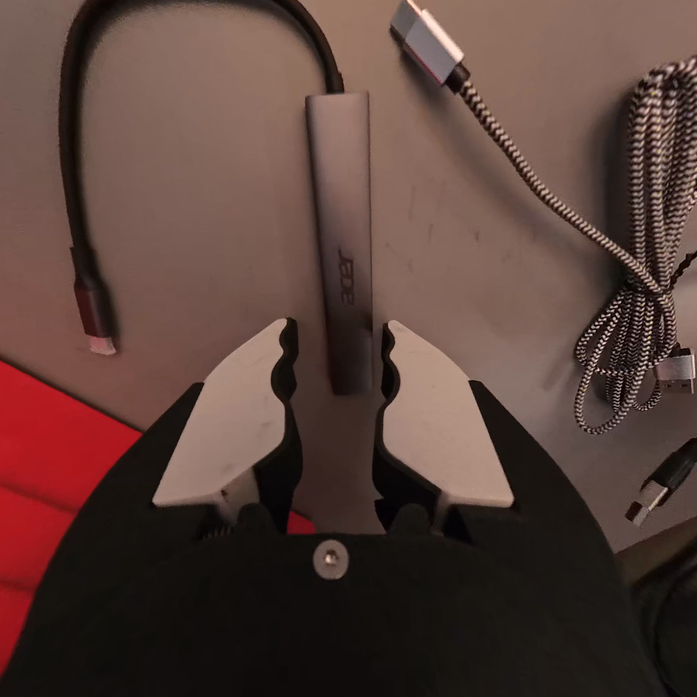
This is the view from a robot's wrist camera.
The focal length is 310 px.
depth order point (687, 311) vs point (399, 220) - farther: Point (687, 311).
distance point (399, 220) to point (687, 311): 0.161 m.
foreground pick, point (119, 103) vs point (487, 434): Point (487, 434).
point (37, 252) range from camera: 0.117 m.
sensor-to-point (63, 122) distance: 0.096 m.
